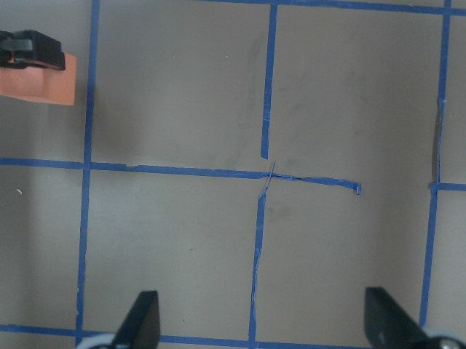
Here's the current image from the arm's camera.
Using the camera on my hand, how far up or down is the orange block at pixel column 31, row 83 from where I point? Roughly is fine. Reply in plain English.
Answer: Should be 134 millimeters up.
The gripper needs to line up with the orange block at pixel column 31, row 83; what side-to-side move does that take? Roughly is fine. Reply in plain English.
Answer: Close to 229 millimeters to the left.
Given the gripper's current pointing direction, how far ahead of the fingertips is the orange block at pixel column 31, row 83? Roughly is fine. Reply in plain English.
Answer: 210 millimeters forward.
